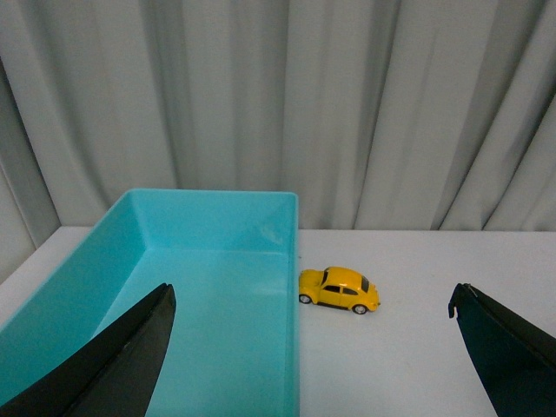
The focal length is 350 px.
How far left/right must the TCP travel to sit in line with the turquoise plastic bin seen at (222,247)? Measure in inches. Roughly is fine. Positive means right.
-4
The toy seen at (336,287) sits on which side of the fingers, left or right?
right
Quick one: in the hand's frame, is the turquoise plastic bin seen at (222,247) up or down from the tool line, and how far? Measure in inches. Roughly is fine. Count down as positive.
9
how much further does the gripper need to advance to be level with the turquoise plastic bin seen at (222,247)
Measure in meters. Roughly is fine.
0.35
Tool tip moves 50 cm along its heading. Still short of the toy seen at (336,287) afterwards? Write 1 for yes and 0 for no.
0
